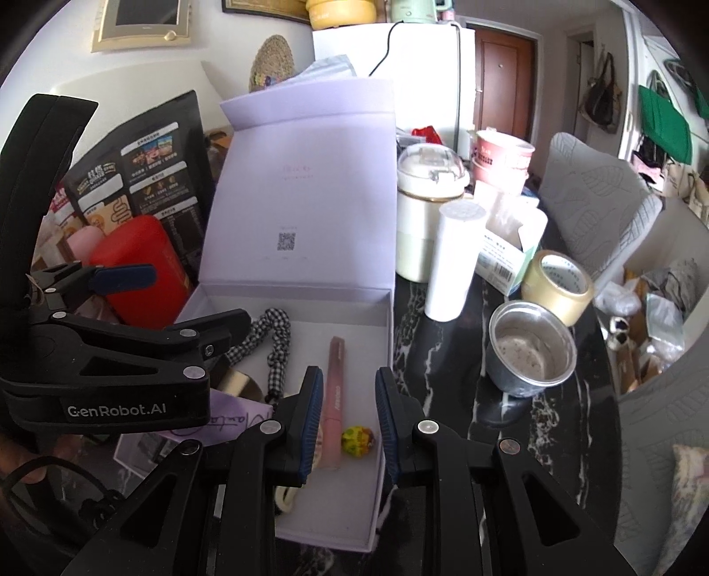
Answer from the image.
Query: Of the two, the steel cup @ (x=529, y=349) and the small round yellow foil-wrapped sweet @ (x=358, y=439), which is closest to the camera?
Result: The small round yellow foil-wrapped sweet.
Query: is the lip-gloss tube @ (x=335, y=390) closer than 600 mm to the camera
Result: Yes.
Query: Tell me the distance from the camera to the white cylindrical bottle @ (x=451, y=262). [millimetres]
Result: 245 mm.
Query: Give the depth of the point at (x=414, y=180) relative to the camera. [millimetres]
Result: 251 mm.
Query: Is the separation between the point at (x=543, y=297) and the camera under 100 mm?
Result: No.
Query: what is distance of the point at (x=418, y=296) to the camera
[millimetres]
Result: 329 mm.
Query: What's the spatial distance between the lip-gloss tube @ (x=335, y=390) and the small round yellow foil-wrapped sweet @ (x=358, y=439)? [millimetres]
Result: 50 mm.
Query: checking depth order, the point at (x=339, y=511) or the point at (x=420, y=112) nearer the camera?
Result: The point at (x=339, y=511).
